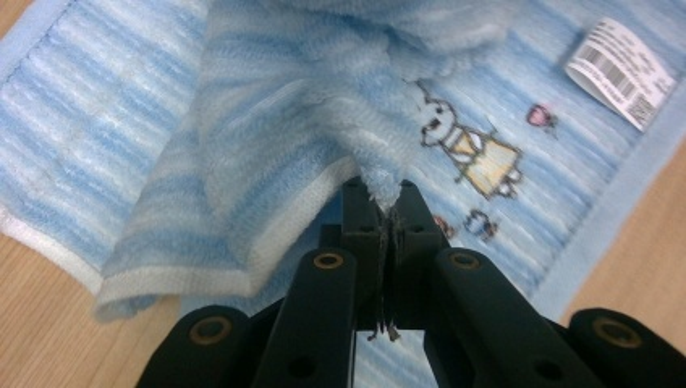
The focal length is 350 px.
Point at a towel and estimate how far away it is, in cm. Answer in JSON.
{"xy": [267, 122], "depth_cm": 11.7}
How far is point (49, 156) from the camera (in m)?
0.144
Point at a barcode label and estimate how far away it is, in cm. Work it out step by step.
Location: (620, 73)
Edges: (583, 42), (663, 102)
Apparent size = √((663 − 583)² + (102 − 42)²) = 100 px
Actual size ≈ 4.0 cm
Depth = focal length × actual size / apparent size = 350 × 4.0 / 100 = 14.0 cm
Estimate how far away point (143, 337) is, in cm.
13.3
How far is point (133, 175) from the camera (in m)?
0.142
